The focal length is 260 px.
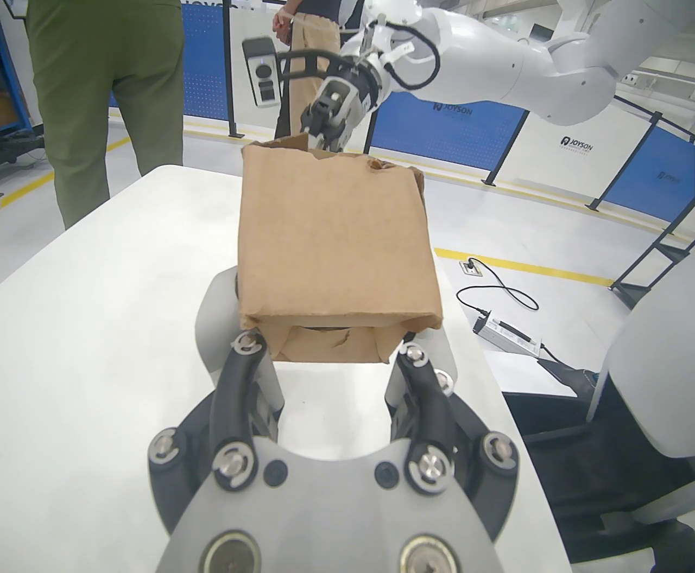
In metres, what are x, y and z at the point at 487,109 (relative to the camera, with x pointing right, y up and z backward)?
(1.562, 1.826, -2.498)

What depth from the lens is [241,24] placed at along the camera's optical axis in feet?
6.893

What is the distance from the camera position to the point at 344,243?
9.6cm

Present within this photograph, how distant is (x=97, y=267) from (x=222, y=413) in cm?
36.9

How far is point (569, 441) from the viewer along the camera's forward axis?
503 mm

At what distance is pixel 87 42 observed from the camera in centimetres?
54.0

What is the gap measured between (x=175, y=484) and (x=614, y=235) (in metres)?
3.836

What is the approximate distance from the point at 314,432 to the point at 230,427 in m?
0.187

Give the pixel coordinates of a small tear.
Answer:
(373, 164)

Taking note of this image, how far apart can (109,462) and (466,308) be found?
1.471 meters

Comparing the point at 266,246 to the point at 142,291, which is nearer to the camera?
the point at 266,246

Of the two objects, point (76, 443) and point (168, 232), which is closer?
point (76, 443)

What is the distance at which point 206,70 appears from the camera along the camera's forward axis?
2.346 metres

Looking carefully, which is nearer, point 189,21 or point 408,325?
point 408,325

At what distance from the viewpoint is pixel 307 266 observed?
0.091m

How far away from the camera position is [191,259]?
1.186ft

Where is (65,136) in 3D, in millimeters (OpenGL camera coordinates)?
(-758, 440, -667)

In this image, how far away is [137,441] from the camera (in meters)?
0.196
